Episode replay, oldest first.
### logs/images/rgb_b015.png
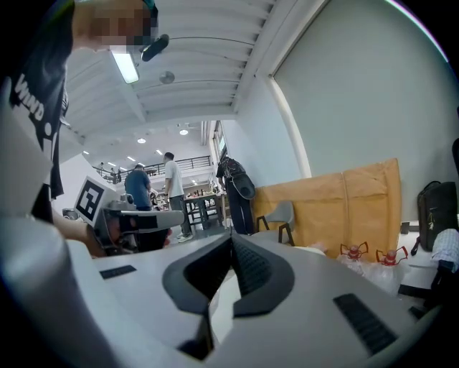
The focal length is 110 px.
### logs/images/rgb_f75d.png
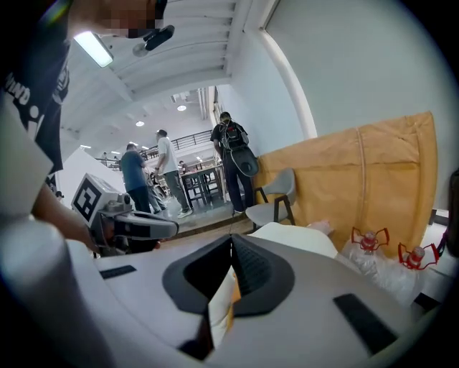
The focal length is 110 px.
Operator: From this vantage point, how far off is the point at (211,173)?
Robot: about 2.79 m
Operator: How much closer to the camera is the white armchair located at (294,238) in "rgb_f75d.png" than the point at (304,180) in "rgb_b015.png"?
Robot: 0.51 m
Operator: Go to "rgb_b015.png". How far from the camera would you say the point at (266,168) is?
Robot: about 1.61 m
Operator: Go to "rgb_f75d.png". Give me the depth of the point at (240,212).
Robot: about 1.68 m
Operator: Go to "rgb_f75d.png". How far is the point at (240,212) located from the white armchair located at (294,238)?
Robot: about 1.25 m
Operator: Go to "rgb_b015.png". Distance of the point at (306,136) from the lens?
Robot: about 1.03 m
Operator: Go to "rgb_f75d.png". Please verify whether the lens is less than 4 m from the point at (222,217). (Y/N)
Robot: Y
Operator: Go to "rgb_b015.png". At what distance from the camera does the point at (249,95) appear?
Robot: about 1.63 m
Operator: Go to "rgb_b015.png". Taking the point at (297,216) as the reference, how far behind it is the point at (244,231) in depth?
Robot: about 0.62 m
